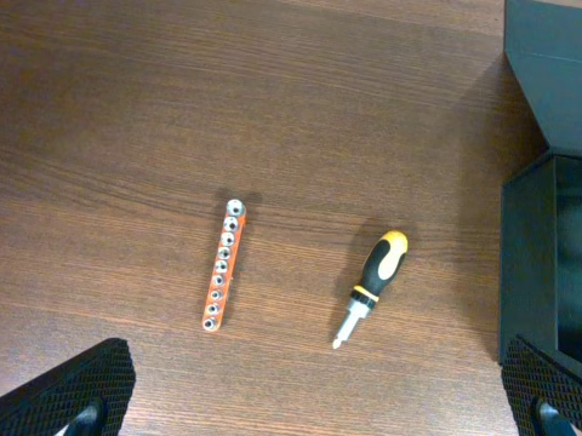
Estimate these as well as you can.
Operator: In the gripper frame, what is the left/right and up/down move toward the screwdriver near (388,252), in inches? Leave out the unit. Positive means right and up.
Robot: (2.4, -4.4)
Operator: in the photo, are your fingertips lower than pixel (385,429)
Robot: no
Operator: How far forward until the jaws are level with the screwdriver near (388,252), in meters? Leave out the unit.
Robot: 0.235
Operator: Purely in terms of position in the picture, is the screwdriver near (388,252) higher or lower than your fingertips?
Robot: higher
